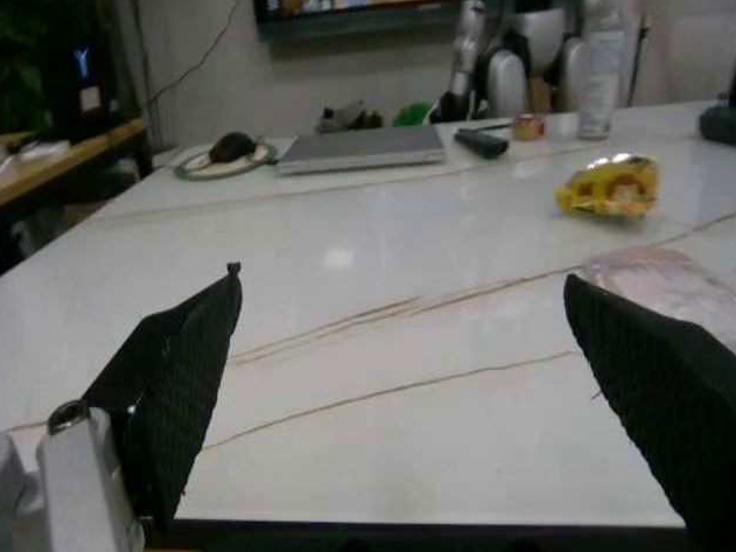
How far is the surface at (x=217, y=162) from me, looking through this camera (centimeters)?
78.1

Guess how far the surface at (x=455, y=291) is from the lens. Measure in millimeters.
375

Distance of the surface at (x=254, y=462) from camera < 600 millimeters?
yes

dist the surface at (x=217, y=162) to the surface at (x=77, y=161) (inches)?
28.1

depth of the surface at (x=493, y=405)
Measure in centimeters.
26.8

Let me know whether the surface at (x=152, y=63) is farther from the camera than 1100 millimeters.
yes

